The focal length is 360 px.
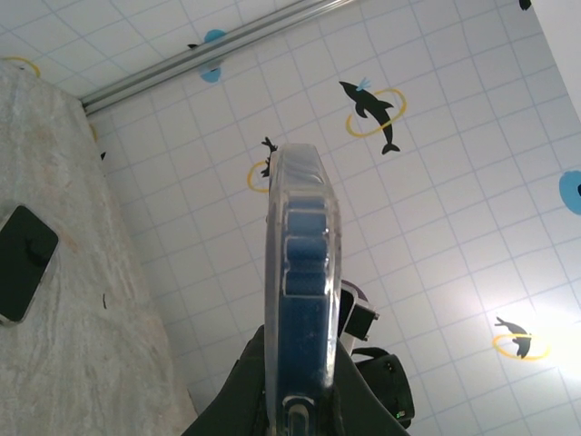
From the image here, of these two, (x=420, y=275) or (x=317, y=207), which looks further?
(x=420, y=275)

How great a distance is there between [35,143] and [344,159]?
1.808 feet

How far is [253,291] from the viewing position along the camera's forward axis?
76.5cm

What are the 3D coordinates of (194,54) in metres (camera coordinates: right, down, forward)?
(-0.201, -0.349, 0.749)

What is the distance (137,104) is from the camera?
78.4cm

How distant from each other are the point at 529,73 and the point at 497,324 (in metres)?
0.529

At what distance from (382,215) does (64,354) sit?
0.598 meters

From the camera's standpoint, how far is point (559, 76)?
0.730m

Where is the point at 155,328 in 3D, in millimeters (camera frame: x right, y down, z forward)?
(-254, 206, 671)

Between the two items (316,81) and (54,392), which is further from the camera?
(316,81)

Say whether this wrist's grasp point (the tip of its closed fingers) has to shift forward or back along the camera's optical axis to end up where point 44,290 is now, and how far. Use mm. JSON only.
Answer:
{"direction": "forward", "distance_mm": 355}

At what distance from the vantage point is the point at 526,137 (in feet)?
2.410

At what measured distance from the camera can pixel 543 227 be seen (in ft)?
2.406

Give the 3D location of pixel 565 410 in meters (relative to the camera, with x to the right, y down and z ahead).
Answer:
(0.571, 0.394, 0.732)

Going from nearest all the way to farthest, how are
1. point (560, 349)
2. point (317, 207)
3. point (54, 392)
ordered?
point (317, 207) < point (54, 392) < point (560, 349)

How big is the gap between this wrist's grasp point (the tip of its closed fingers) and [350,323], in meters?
0.180

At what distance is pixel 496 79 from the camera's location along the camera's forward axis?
737 mm

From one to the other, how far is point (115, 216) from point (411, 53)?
27.21 inches

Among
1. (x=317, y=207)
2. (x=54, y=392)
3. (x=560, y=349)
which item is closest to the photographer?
(x=317, y=207)

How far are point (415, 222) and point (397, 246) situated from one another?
6.4 cm

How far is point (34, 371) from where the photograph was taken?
0.394m

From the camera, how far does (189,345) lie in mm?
770

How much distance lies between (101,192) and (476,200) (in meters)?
0.750

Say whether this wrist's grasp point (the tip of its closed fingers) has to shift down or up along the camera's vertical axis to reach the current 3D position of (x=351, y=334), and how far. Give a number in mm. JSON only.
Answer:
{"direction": "down", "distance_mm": 53}

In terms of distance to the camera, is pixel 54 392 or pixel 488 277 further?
pixel 488 277

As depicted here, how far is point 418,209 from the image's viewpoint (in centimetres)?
74.7

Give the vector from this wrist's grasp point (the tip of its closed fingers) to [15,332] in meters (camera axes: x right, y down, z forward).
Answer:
(-0.305, 0.092, 0.294)
